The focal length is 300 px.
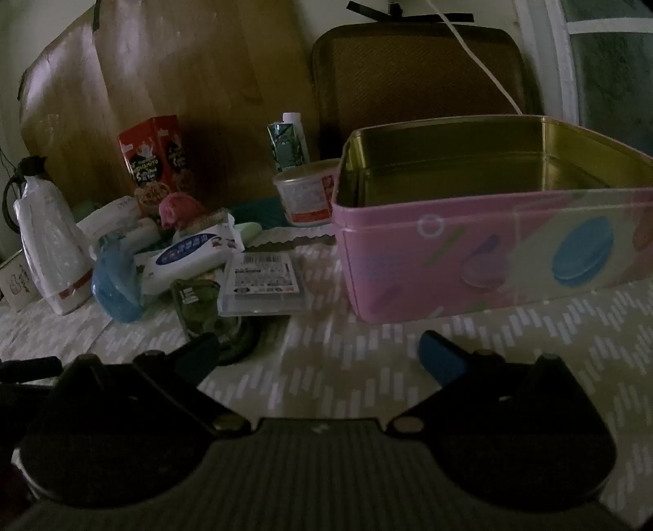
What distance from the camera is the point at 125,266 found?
0.23m

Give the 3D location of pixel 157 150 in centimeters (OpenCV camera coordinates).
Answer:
(-24.5, -16.8, 38.2)

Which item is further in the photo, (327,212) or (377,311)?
(327,212)

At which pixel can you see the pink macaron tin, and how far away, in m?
(489,253), 0.127 m

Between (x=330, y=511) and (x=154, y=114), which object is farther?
(x=154, y=114)

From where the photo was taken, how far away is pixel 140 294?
0.21 m

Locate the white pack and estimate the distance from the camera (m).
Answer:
(191,257), 0.231 m

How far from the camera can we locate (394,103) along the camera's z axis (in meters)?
0.40

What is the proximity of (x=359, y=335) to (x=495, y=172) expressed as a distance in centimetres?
31.0

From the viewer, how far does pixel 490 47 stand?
1.036ft

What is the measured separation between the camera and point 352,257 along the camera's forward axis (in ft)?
0.47

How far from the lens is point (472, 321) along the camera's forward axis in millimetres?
143

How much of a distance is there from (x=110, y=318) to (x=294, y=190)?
215 millimetres

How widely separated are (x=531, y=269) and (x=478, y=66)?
1.262ft

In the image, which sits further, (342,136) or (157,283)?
(342,136)

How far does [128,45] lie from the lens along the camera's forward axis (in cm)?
36.6

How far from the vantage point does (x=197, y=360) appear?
0.10 metres

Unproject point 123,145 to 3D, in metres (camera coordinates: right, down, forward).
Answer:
(-0.309, -0.184, 0.375)

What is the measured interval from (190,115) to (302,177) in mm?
318
